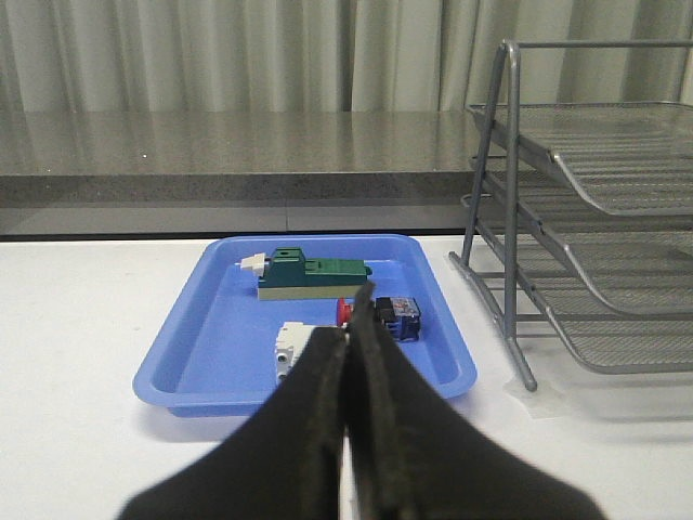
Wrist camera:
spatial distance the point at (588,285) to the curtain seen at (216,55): 1.1 m
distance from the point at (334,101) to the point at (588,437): 1.0 m
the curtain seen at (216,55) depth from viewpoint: 1.2 m
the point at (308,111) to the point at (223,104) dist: 0.2 m
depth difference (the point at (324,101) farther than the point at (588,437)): 0.9 m
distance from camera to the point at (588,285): 0.4 m
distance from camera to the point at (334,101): 1.3 m
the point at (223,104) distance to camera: 1.3 m
